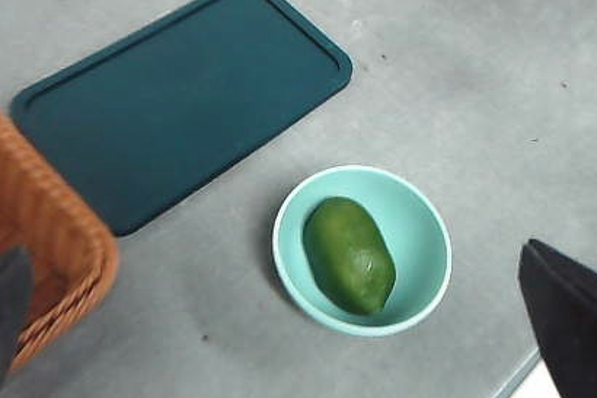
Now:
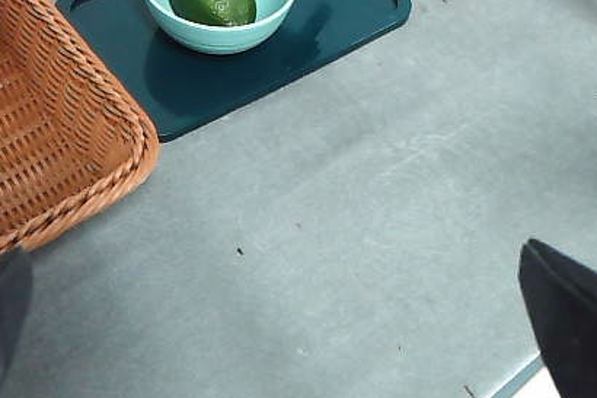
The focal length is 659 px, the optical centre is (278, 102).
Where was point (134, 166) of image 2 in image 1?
[96, 280]
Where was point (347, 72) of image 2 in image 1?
[296, 141]
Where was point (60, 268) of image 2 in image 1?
[37, 377]
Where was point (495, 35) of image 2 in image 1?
[434, 87]
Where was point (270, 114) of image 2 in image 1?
[225, 194]
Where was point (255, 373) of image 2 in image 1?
out of view
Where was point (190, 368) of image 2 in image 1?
out of view
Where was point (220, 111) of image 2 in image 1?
[178, 197]
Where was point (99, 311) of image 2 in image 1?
out of view
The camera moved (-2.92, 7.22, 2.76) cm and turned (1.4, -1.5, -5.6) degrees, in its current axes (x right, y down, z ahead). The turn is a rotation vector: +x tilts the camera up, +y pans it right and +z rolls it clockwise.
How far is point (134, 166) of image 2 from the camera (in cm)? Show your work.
In image 1: (96, 280)
Lens distortion: small
Corrected for the turn = (96, 280) rotated by (-1.4, 1.5, 5.6) degrees = (96, 278)
Disparity in y = 278 − 166 = 112 px
Pixels from centre = 278 − 102 = 176 px
Depth = (focal length × move down − pixels from centre × move ahead) ÷ disparity = (659 × 7.22 − 176 × 2.76) ÷ 112 = (4757.98 − 485.76) ÷ 112 = 4272.22 ÷ 112 = 38.1 cm
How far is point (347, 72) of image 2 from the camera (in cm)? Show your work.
In image 1: (296, 141)
Lens distortion: small
Corrected for the turn = (296, 141) rotated by (-1.4, 1.5, 5.6) degrees = (309, 160)
Disparity in y = 160 − 72 = 88 px
Pixels from centre = 160 − 102 = 58 px
Depth = (focal length × move down − pixels from centre × move ahead) ÷ disparity = (659 × 7.22 − 58 × 2.76) ÷ 88 = (4757.98 − 160.08) ÷ 88 = 4597.9 ÷ 88 = 52.2 cm
